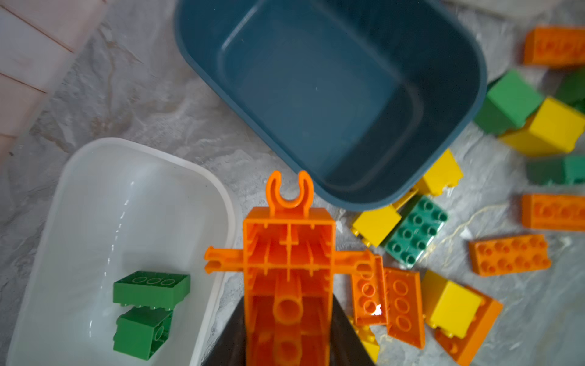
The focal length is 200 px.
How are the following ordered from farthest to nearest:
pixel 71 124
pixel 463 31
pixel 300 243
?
pixel 71 124 > pixel 463 31 > pixel 300 243

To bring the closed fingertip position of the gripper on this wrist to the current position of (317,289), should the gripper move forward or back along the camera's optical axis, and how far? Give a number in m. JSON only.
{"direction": "back", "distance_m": 0.021}

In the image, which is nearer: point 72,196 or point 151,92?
point 72,196

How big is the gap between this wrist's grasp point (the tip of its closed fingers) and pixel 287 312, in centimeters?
2.5

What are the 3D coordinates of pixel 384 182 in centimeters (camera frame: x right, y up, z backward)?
(9.1, 0.6, -19.1)

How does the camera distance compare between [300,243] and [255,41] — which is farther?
[255,41]

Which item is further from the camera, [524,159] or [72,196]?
[524,159]

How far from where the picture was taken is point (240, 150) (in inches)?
9.15

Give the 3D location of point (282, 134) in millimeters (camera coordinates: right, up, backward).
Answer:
(-4, 55, -223)

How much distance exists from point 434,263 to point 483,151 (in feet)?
0.396

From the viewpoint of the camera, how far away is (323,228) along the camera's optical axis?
7.3cm

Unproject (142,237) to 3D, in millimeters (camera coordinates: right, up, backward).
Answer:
(-166, -52, -237)

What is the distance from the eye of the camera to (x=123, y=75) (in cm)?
24.8

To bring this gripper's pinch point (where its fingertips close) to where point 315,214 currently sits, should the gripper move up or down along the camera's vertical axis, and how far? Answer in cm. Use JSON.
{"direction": "up", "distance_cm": 4.2}

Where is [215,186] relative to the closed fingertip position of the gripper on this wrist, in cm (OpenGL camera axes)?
(-5.7, 5.3, -7.4)

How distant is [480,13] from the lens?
8.58 inches

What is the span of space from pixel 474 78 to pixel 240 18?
0.747 ft

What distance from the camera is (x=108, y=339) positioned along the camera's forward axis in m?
0.237

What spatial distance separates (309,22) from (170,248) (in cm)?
28.4

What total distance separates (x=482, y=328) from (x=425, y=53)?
0.768 feet

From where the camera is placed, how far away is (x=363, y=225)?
20.6cm

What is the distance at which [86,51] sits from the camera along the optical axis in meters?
0.254

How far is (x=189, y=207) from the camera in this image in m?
0.233

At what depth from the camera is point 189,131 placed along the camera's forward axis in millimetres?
238

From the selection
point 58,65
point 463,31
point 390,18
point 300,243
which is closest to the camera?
point 300,243

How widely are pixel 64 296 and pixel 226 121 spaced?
0.233m
